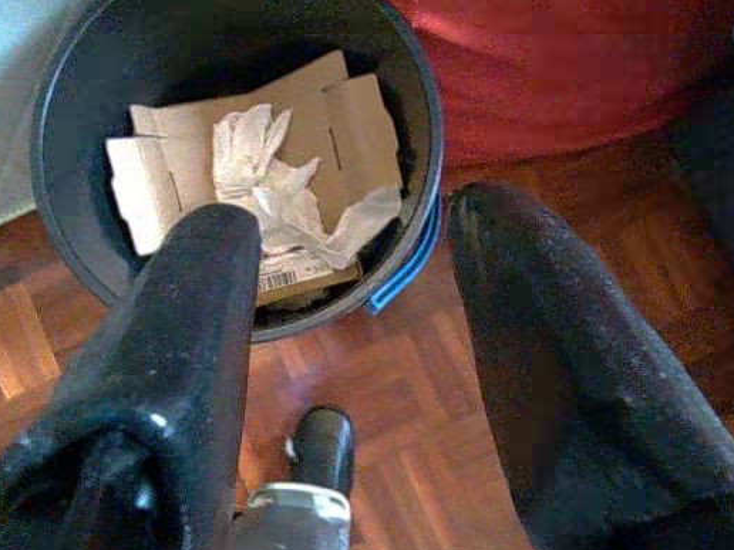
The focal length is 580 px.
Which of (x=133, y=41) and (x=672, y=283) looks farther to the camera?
(x=672, y=283)

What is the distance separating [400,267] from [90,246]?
0.242m

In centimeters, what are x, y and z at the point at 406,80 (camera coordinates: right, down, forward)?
(2.9, -14.5, 43.2)

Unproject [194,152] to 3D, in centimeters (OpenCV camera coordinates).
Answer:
(-16.2, -11.4, 53.5)

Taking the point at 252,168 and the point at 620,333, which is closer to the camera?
the point at 620,333

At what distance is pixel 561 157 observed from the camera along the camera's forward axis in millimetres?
680

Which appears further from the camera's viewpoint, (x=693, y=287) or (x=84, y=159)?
(x=693, y=287)

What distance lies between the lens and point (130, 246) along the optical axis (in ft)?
1.624

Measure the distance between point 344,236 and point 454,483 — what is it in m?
0.334

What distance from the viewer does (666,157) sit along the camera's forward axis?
0.680m

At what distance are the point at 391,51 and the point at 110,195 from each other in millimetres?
265

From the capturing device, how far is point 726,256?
66.3cm

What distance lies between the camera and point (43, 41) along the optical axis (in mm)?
433

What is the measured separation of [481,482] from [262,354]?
289 mm

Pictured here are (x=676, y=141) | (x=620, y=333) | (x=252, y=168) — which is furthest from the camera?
(x=676, y=141)

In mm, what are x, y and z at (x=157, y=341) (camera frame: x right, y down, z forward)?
(-22, 7, 60)

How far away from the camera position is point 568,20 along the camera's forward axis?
1.343 feet

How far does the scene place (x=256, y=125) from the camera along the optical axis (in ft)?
1.718

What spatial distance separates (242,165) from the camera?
1.722 feet

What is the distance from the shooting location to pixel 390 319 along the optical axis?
67.0cm

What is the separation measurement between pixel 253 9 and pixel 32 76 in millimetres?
190

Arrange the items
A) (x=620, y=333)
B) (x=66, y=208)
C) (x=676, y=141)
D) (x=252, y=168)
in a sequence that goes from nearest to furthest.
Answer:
(x=620, y=333) < (x=66, y=208) < (x=252, y=168) < (x=676, y=141)

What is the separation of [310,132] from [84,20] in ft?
0.633
